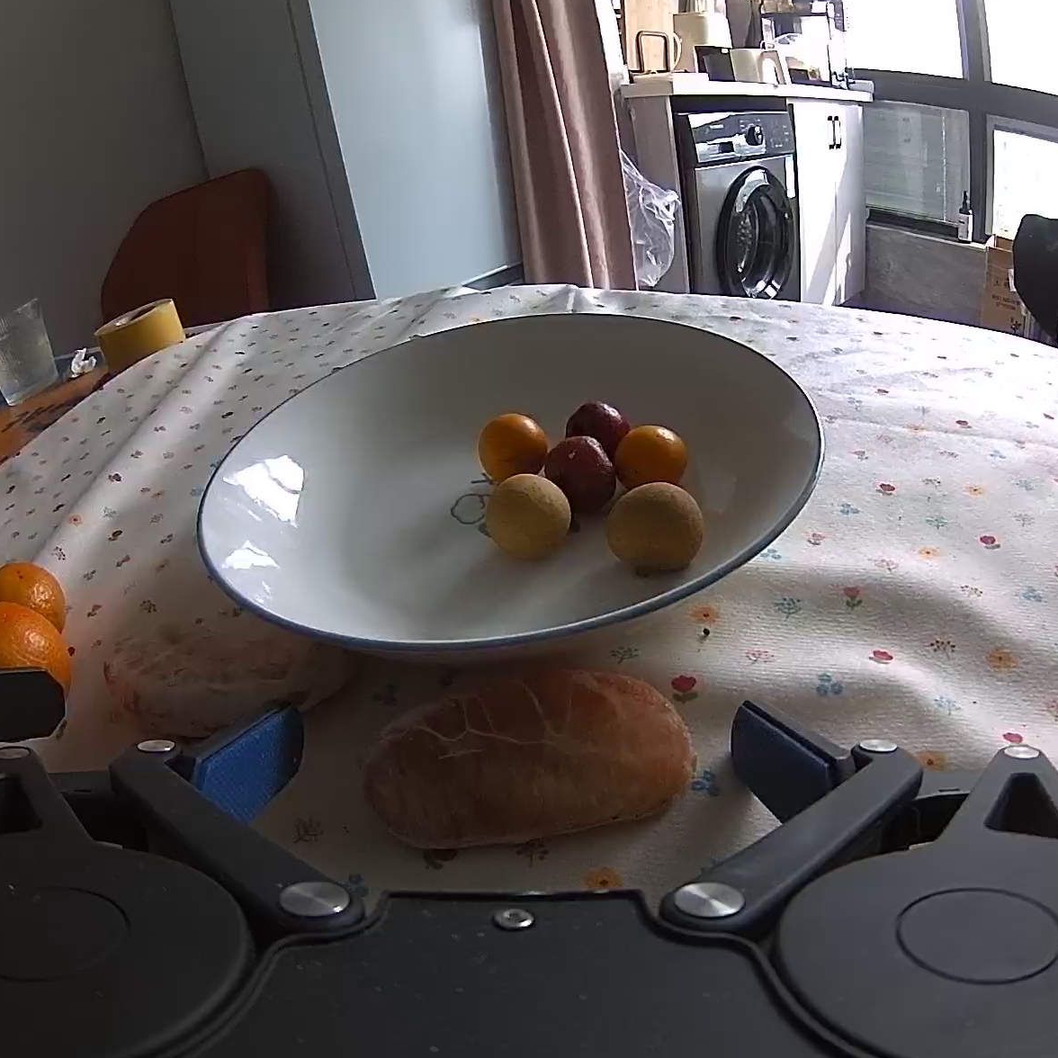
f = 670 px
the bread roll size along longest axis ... 0.074 m
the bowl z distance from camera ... 0.232 m
